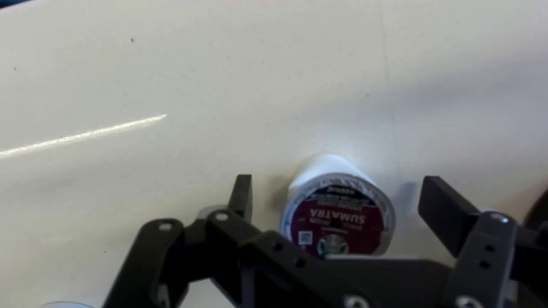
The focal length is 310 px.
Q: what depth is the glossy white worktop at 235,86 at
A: 6.3 inches.
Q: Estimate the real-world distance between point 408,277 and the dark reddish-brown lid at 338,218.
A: 2.1 inches.
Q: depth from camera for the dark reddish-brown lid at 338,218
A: 5.5 inches.
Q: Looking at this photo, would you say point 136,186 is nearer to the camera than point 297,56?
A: Nope.
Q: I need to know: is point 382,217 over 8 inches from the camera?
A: Nope.
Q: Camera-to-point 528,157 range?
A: 6.7 inches.
